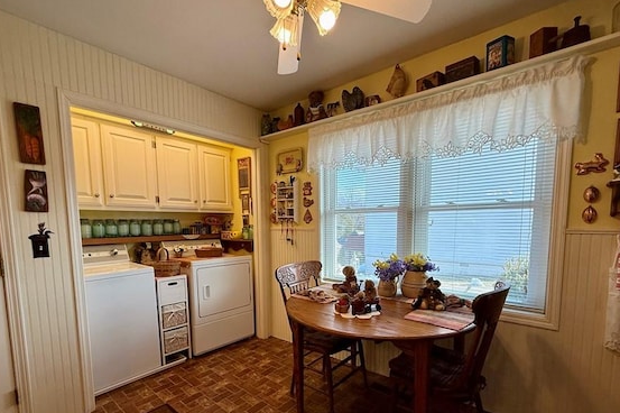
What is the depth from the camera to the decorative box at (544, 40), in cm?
167.6
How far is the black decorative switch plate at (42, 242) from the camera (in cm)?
185.7
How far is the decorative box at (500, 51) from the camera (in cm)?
180.4
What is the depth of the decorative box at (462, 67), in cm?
194.4
